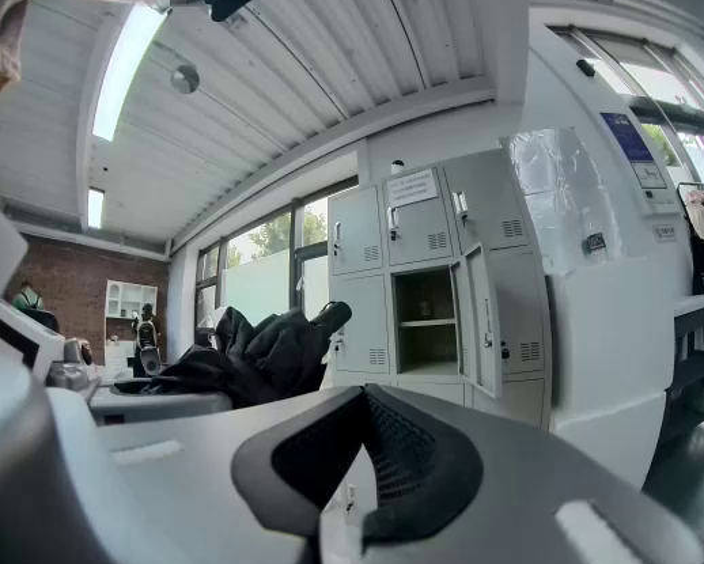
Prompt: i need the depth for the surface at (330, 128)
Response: The camera's distance to the surface at (330, 128) comes out to 1.612 metres.

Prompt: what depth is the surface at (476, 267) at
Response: Seen from the camera, the surface at (476, 267) lies at a depth of 0.536 metres.

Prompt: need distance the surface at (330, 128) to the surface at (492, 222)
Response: The segment joining the surface at (330, 128) and the surface at (492, 222) has a length of 1.675 metres.

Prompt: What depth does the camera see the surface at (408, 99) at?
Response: From the lens, the surface at (408, 99) is about 1.253 metres away.

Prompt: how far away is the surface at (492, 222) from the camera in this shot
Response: From the viewpoint of this photo, the surface at (492, 222) is 0.647 metres away.

